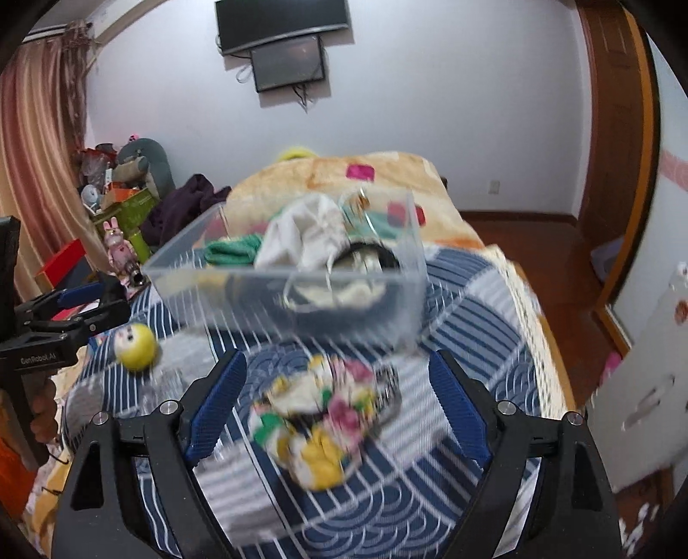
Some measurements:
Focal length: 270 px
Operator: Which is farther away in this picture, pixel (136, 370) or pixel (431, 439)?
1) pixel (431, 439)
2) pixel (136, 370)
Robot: 2) pixel (136, 370)
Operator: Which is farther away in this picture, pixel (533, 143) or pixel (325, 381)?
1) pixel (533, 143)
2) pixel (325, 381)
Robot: 1) pixel (533, 143)
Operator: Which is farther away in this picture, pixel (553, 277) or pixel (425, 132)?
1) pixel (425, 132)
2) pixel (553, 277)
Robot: 1) pixel (425, 132)
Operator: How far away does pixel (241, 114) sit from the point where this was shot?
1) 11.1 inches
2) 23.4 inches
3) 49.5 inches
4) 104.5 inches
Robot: 3) 49.5 inches
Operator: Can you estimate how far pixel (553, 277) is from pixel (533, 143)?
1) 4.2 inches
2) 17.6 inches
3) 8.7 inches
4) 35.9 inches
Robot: 4) 35.9 inches
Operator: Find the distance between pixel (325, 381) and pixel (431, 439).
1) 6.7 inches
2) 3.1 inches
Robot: 2) 3.1 inches
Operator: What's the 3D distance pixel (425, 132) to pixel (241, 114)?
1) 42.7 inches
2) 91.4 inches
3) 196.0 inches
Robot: 1) 42.7 inches
